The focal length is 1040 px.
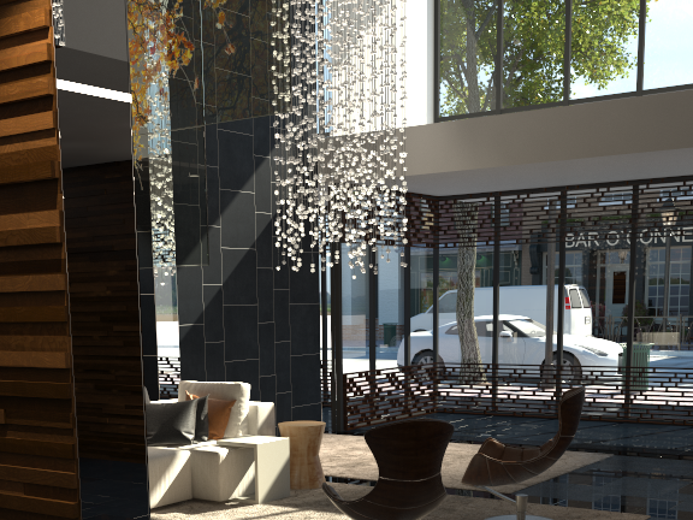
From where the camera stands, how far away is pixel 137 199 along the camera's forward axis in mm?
4709

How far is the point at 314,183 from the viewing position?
1039 centimetres

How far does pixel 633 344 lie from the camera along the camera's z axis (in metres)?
12.5

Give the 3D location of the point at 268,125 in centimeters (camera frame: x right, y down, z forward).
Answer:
(-80, -133, 1118)

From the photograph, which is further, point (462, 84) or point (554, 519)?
point (462, 84)

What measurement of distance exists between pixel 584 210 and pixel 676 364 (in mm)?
2144

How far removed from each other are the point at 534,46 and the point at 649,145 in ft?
11.7

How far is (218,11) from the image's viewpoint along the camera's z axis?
446 centimetres

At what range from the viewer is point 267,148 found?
1114cm

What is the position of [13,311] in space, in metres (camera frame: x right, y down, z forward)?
(-1.05, 0.16, 3.29)

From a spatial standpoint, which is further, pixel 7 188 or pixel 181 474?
pixel 181 474

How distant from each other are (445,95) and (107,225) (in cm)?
1104

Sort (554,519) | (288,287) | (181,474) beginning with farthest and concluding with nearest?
(288,287) → (181,474) → (554,519)

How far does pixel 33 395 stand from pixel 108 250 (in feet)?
1.69

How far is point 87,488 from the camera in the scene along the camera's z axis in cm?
318

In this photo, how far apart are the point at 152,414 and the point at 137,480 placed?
184 inches

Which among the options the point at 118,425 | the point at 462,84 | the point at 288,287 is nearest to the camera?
the point at 118,425

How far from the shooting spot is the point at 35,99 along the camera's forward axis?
3235 millimetres

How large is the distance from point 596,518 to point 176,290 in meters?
4.65

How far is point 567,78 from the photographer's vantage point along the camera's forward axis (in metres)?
13.1

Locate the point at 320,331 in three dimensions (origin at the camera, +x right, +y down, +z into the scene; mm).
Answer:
(-290, 807, 11821)

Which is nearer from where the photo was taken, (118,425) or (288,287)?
(118,425)

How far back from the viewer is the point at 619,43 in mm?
12806
